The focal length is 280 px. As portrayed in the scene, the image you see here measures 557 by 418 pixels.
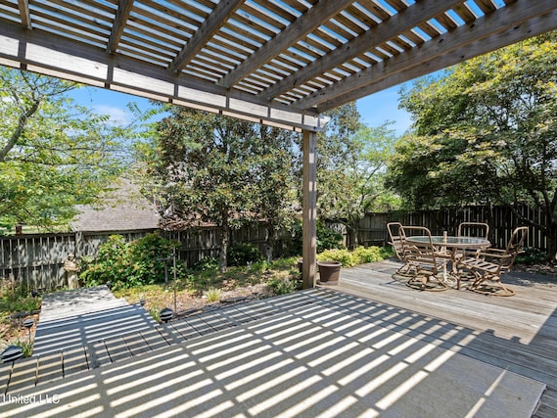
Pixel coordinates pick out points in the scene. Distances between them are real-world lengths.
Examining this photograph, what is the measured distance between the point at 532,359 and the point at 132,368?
3.32m

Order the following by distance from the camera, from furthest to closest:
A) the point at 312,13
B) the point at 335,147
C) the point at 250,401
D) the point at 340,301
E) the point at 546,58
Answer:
the point at 335,147 > the point at 546,58 > the point at 340,301 > the point at 312,13 > the point at 250,401

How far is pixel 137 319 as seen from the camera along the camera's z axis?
355 cm

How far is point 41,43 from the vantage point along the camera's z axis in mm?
2427

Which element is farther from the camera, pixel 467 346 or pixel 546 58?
pixel 546 58

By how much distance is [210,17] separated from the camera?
2.30m

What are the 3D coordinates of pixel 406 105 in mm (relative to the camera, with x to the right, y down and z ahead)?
(3715, -2994, 8056)

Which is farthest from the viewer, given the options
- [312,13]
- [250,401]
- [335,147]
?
[335,147]

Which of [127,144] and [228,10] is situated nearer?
[228,10]

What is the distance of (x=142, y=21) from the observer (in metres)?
2.32

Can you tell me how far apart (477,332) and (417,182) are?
4825mm

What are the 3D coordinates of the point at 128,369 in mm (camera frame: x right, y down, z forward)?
(-1196, 1288, 2316)

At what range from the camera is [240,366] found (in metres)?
2.32

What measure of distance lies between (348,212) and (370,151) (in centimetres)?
207

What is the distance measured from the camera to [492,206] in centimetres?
732

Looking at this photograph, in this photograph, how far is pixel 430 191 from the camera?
741cm

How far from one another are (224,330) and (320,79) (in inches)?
123

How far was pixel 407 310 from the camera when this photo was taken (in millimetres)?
3554

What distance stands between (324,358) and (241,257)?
5.34 m

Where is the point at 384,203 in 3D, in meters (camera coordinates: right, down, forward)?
(3.84, -0.21, 10.11)

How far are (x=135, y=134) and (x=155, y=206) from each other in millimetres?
1779

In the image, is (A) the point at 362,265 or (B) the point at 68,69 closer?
(B) the point at 68,69

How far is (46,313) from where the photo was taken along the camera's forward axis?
13.0 ft
